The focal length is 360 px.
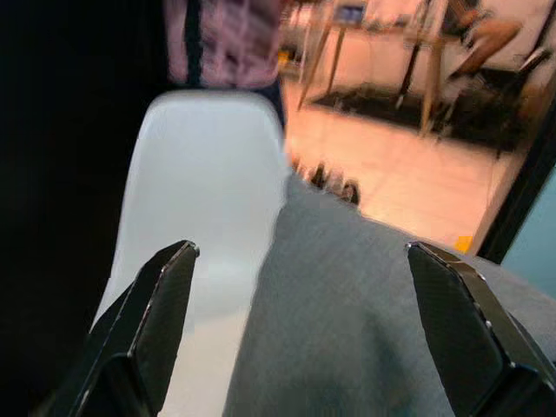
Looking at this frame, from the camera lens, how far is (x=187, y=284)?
111mm

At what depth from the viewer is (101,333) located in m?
0.068

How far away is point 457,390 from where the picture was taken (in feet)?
0.270

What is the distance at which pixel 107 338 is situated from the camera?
0.068m

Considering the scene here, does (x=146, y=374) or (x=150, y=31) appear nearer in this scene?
(x=146, y=374)

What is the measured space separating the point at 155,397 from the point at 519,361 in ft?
0.239

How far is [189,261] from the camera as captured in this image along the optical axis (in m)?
0.116

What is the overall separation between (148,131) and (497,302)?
25.41 inches

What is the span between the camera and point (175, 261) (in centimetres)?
9.6

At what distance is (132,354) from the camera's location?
0.071 metres

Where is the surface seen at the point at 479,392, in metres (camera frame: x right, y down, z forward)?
(0.042, 0.039, 0.075)

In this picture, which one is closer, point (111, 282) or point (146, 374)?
point (146, 374)

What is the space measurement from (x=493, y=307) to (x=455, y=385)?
0.84 inches

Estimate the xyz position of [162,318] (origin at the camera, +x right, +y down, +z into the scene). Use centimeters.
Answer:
(-2.7, 2.6, 8.2)

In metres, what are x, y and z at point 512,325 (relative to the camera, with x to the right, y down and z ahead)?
(0.050, 0.025, 0.075)

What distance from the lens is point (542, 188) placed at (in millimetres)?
522

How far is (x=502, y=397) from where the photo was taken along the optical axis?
70mm

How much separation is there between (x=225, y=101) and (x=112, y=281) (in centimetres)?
38.6
